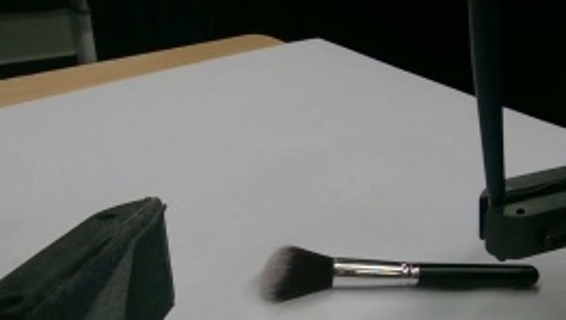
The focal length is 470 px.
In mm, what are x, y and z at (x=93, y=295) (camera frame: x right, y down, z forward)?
(-27, 20, 70)

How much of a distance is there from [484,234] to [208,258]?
14.3 cm

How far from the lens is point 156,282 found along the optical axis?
85 mm

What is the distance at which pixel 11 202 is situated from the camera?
282mm

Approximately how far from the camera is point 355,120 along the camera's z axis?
0.419 metres

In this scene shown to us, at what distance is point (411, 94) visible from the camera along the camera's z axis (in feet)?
1.608

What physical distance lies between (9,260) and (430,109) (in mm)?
368

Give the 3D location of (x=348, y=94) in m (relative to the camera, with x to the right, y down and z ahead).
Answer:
(0.067, -0.066, 0.471)

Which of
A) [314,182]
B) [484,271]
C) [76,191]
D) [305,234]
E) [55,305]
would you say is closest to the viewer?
[55,305]

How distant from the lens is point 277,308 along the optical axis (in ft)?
0.738

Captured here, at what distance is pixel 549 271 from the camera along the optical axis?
10.22 inches

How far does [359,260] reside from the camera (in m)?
0.238

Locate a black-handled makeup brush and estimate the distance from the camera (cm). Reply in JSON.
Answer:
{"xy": [398, 273], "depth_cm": 23.6}

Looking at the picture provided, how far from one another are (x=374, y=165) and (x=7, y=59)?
1590 mm

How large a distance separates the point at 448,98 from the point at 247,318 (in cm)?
36.1

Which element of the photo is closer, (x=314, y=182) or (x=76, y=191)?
(x=76, y=191)

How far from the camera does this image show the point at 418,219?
0.296 metres

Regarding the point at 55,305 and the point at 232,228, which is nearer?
the point at 55,305
